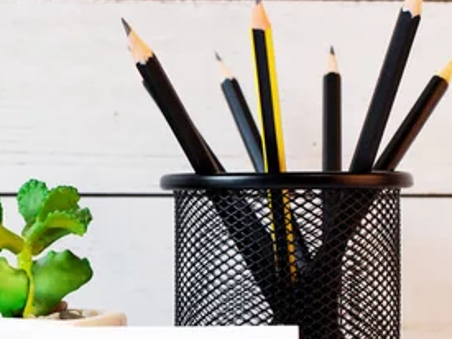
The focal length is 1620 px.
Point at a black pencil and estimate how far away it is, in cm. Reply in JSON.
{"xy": [171, 106], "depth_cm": 57.2}
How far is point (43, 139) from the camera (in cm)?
68.4
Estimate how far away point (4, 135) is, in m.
0.69
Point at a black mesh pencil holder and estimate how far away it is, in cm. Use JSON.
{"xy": [306, 288], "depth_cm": 56.4}
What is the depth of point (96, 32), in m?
0.68
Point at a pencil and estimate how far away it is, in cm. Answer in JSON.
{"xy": [273, 127], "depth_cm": 57.7}
